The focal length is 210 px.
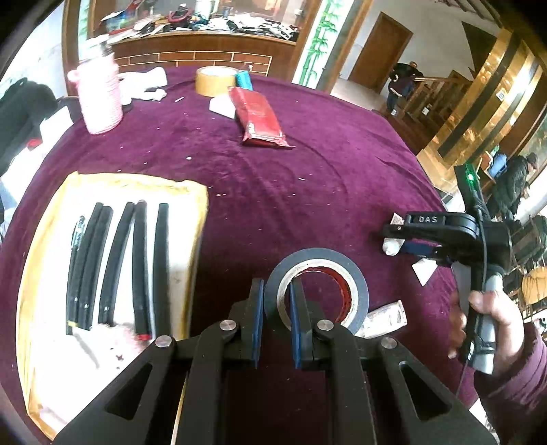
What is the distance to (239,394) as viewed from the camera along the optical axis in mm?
143

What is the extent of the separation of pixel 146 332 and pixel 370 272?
0.838 feet

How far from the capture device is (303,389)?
0.157m

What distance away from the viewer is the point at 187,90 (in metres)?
0.368

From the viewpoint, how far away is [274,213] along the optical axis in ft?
0.831

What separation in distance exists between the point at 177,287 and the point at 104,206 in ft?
0.432

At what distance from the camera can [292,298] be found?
0.325ft

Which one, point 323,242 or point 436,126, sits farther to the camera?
point 436,126

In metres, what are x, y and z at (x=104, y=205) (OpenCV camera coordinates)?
(-0.194, -0.030, 0.180)

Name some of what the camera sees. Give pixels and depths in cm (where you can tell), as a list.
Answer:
- yellow-rimmed white tray (137, 181): 17.8 cm
- purple tablecloth (308, 192): 28.7 cm
- red packet (260, 120): 30.5 cm
- black tape roll (356, 291): 11.4 cm
- tan tape roll (215, 80): 34.7 cm
- pink bottle (101, 99)

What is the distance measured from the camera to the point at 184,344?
6.9 cm

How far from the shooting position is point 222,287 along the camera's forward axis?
192 millimetres

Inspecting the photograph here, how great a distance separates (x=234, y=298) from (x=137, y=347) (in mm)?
103

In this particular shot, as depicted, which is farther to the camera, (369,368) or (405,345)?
(405,345)

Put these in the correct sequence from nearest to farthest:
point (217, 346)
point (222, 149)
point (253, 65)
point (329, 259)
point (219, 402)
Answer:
point (219, 402), point (217, 346), point (329, 259), point (222, 149), point (253, 65)

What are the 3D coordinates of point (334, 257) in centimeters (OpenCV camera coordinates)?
(3.6, 1.6, 12.3)

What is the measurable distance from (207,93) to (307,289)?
0.430 m

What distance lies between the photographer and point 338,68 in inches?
35.17
